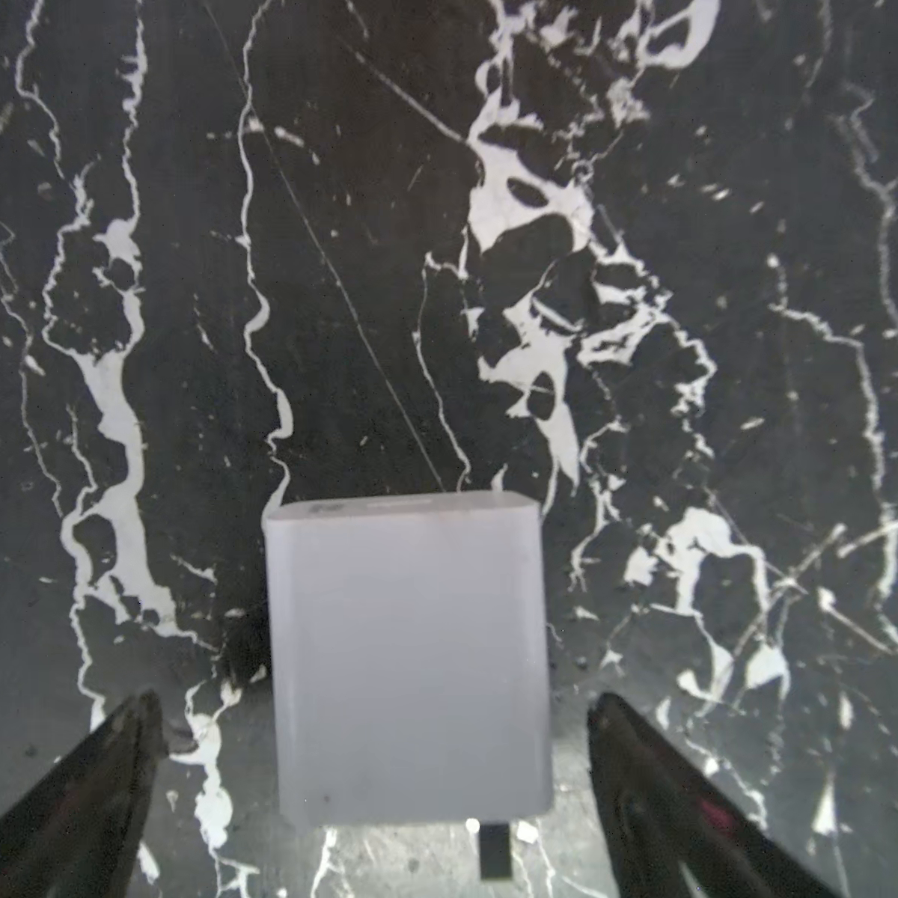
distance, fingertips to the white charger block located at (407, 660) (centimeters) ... 1.6
